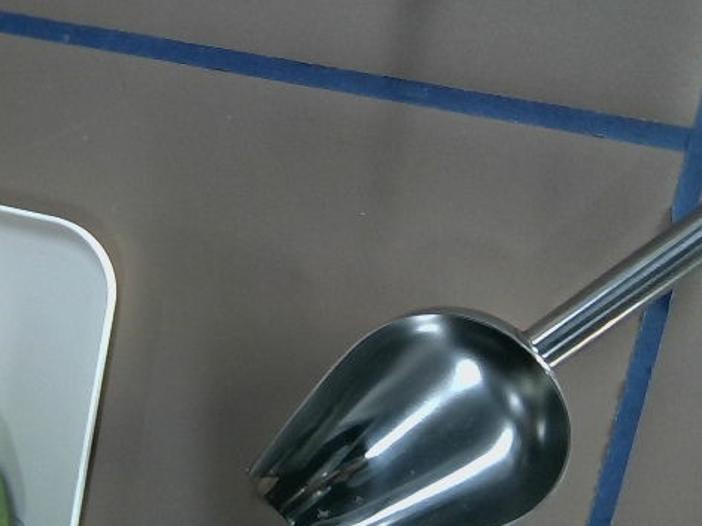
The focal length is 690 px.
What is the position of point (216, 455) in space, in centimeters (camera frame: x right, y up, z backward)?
(-6.6, -9.5, -33.5)

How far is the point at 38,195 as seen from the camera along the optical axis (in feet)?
1.09

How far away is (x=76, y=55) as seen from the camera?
32.7 centimetres

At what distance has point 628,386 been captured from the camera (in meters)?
0.31

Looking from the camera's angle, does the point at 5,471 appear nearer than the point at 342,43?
No

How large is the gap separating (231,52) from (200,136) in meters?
0.04

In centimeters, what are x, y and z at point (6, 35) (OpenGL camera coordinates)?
(-16.7, 11.1, -33.0)

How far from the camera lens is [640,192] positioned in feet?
1.00

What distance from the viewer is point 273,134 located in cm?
32.0

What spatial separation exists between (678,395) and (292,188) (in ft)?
0.64

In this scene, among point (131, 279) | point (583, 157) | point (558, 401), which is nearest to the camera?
point (558, 401)

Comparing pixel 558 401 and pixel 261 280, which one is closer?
pixel 558 401

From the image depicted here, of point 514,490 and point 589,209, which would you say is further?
point 589,209

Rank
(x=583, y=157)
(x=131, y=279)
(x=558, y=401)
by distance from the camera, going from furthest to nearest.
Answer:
(x=131, y=279) > (x=583, y=157) > (x=558, y=401)

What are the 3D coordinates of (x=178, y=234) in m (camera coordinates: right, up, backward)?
(-0.083, 0.014, -0.328)

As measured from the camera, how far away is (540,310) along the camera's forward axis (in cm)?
31.4

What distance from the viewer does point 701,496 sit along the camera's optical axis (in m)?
0.31

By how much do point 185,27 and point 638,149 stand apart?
20.9 cm

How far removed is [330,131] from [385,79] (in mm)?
33

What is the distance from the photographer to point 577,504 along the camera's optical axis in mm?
319

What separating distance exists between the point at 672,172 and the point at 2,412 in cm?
33.7

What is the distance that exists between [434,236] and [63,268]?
0.18 meters

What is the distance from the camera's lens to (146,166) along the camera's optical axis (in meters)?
0.33
